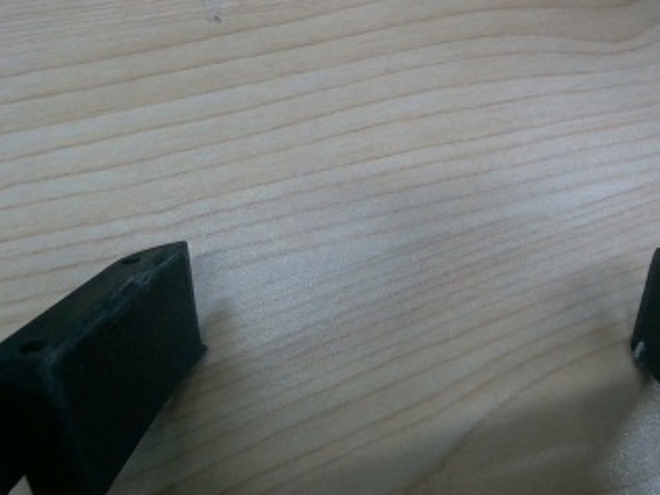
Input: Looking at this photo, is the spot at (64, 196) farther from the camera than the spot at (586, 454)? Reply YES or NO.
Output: YES
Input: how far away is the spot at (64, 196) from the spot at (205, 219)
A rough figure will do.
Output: 4 cm
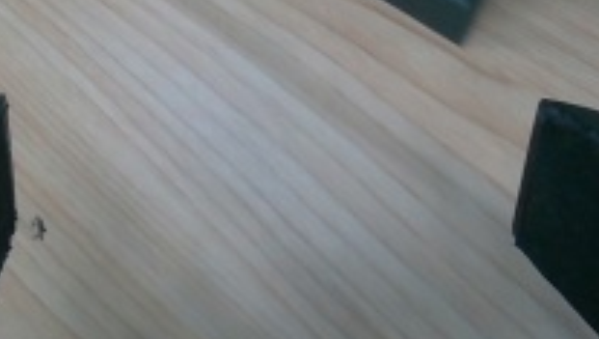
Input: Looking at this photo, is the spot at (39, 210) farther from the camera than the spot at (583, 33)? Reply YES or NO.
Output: NO
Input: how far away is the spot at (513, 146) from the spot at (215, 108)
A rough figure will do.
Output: 7 cm
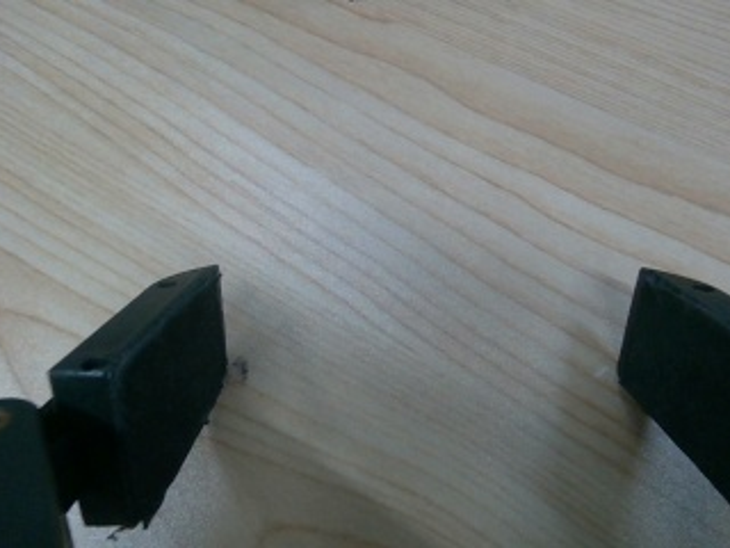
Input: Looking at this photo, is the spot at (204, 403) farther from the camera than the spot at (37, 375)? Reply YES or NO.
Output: NO
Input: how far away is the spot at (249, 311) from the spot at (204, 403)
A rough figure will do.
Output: 3 cm
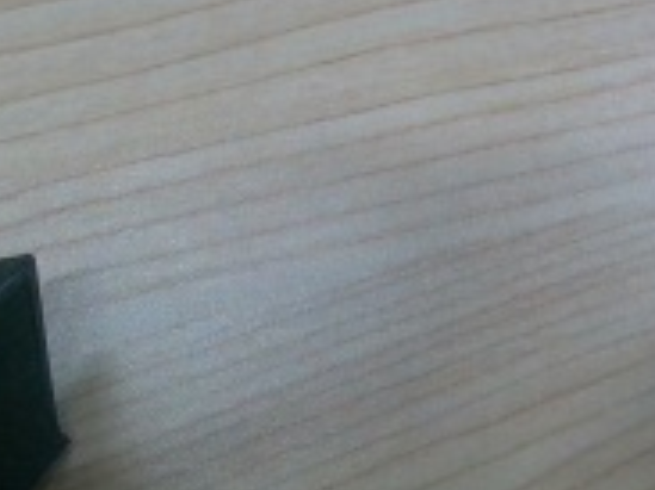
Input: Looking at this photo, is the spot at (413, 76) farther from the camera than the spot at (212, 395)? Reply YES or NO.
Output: YES
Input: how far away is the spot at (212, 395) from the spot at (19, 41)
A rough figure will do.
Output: 7 cm
